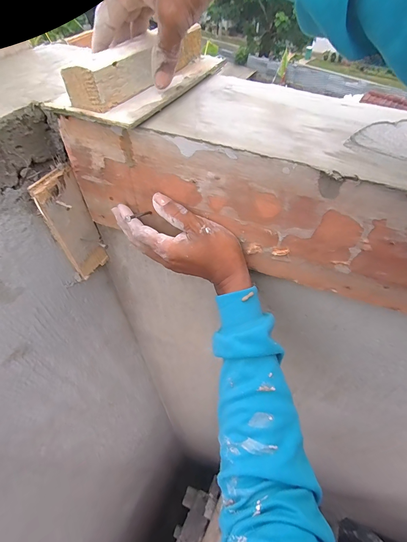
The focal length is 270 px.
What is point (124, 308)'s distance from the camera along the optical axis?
617 mm

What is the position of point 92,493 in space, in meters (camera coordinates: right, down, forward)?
(-0.357, 0.713, 0.880)

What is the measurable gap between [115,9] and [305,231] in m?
0.262

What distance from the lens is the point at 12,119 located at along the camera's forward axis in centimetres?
26.0

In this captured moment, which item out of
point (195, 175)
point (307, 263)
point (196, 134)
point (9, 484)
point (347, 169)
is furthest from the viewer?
point (9, 484)

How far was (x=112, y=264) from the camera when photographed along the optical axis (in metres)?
0.483

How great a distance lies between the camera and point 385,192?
21.3cm

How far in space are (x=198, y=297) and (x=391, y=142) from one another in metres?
0.330

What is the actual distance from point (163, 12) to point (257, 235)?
0.675 ft

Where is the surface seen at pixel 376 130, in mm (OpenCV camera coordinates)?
(160, -130, 253)

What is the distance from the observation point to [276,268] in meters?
0.327

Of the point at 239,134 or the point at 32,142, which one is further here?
the point at 32,142

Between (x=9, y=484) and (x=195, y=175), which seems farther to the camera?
(x=9, y=484)

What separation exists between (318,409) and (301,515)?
48.2cm

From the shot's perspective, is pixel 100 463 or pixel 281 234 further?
pixel 100 463

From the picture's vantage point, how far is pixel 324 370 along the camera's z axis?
0.505m

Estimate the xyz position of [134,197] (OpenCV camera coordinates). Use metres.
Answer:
(-0.081, -0.086, 0.321)

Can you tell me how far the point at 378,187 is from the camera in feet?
0.694

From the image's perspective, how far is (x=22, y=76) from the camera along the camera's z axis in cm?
31.3

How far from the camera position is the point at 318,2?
0.185 meters

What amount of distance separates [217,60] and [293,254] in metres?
0.263

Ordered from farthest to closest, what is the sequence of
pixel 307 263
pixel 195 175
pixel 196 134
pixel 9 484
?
pixel 9 484 > pixel 307 263 > pixel 195 175 > pixel 196 134

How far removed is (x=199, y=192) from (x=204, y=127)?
6.0 cm
